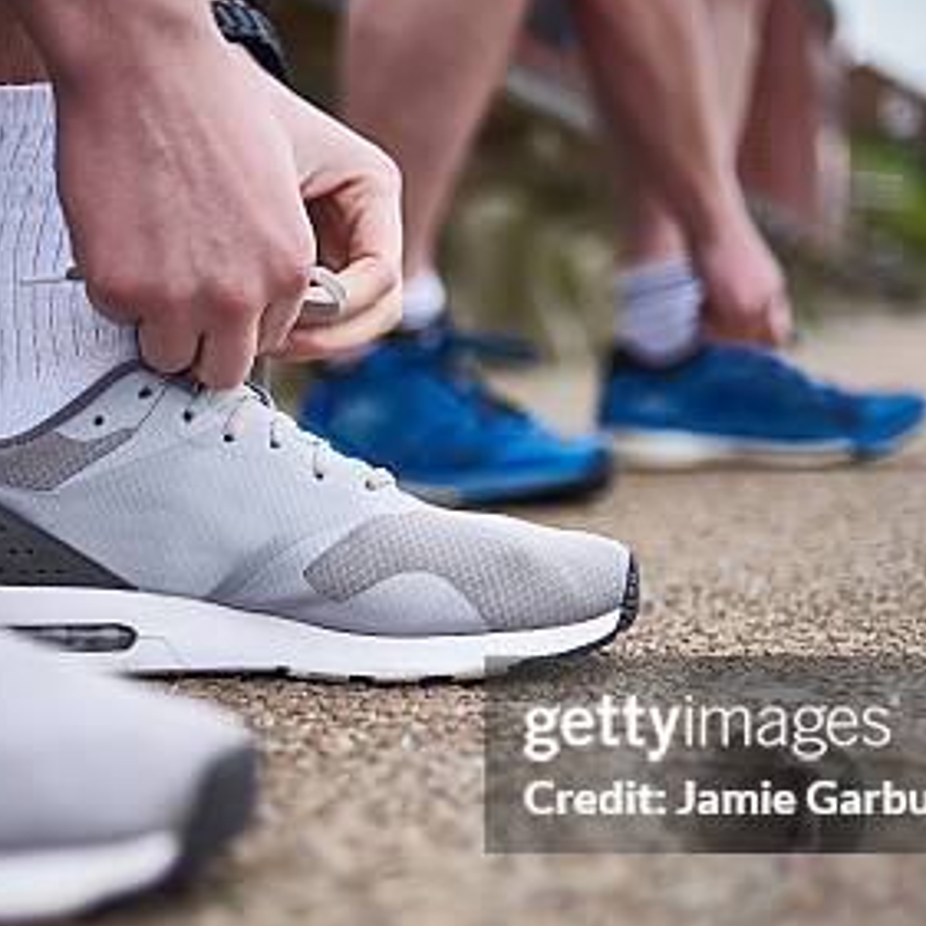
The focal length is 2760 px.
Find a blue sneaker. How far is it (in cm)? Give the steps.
Location: (749, 413)
Edges: (601, 406), (924, 420)
Size in pixels = √((924 - 601)² + (420 - 406)²) = 323 px
True size ≈ 23.0 cm
Distance = focal length · true size / size in pixels = 2760 · 23.0 / 323 = 196.5 cm
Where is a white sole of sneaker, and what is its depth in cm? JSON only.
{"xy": [265, 637], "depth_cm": 112.8}
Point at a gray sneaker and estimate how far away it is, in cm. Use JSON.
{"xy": [232, 545], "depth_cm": 111.5}
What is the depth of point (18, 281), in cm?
111.2
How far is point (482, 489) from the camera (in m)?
1.639
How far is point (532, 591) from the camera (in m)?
1.123
